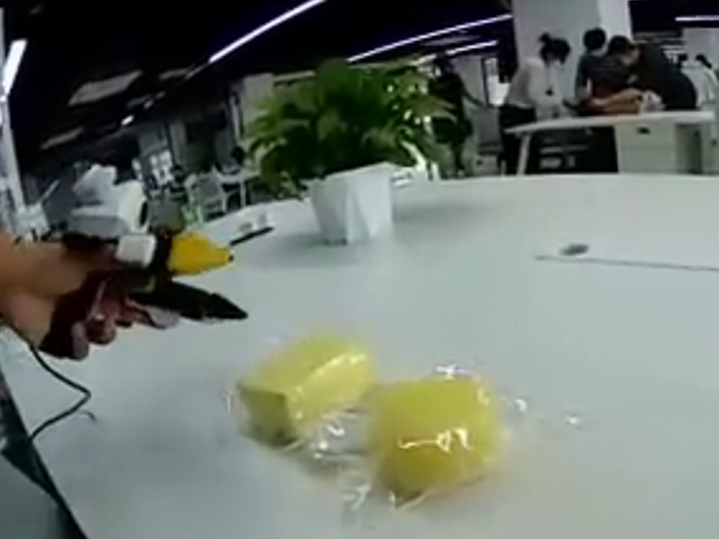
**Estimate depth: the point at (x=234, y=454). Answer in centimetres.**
About 39.0 cm

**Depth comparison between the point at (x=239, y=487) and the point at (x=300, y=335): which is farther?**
The point at (x=300, y=335)

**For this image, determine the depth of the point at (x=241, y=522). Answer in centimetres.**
About 30.9 cm

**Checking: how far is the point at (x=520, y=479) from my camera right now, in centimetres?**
About 27.2 cm

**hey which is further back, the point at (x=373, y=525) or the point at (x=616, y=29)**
The point at (x=616, y=29)

